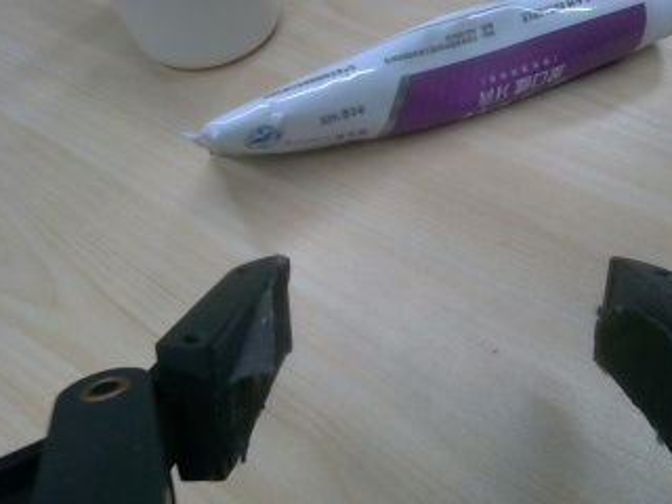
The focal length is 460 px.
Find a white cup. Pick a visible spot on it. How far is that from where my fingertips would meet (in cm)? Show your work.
Where the fingertips would meet: pixel (438, 278), depth ≈ 11.2 cm
White cup: pixel (200, 26), depth ≈ 19.3 cm
Ahead = object depth − fingertip depth = 19.3 − 11.2 = 8.1 cm
Right of the fingertips ≈ -9.5 cm
Down from the fingertips ≈ -10.2 cm
Total distance = √(ahead² + right² + down²) = √(8.1² + (-9.5)² + (-10.2)²) = 16.1 cm
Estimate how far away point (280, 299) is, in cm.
9.1
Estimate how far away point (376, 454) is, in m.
0.12
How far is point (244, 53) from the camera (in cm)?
21.2
